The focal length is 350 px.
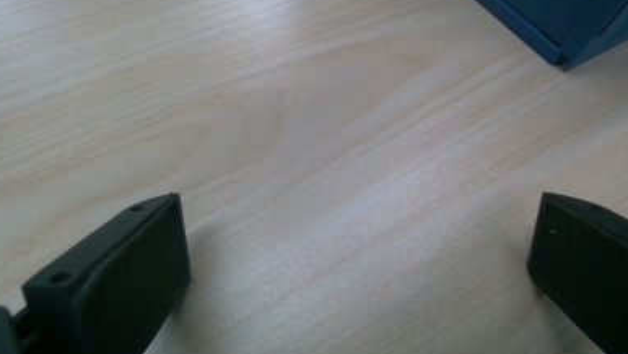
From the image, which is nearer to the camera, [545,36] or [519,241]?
[519,241]

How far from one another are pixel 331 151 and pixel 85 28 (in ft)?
0.382

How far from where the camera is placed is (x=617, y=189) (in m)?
0.105

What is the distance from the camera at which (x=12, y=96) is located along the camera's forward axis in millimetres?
131

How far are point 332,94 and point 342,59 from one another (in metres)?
0.018

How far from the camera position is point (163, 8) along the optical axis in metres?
0.151

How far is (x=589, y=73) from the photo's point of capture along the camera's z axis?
0.126 metres

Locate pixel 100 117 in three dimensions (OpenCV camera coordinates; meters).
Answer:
(-0.075, -0.021, 0.125)

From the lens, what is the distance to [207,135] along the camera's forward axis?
120mm

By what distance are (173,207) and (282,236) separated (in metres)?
0.033

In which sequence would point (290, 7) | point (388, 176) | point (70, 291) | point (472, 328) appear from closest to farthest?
point (70, 291) → point (472, 328) → point (388, 176) → point (290, 7)

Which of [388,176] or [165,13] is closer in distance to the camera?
[388,176]

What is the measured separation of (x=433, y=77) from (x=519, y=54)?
0.117 ft

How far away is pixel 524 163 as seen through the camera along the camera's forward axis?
11.1 cm

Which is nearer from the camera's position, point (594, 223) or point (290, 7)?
point (594, 223)

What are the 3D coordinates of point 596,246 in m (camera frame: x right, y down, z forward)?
(0.055, 0.013, 0.066)

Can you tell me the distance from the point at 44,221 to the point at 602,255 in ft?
0.466

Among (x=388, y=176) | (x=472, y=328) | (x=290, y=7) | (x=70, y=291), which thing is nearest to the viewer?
(x=70, y=291)

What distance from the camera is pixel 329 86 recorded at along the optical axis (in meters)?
0.128

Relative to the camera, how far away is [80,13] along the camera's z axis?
15.1 cm

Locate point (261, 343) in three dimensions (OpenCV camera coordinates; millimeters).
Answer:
(-13, 43, 89)

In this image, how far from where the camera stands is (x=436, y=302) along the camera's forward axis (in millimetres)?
93

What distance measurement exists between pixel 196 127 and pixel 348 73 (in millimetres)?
58
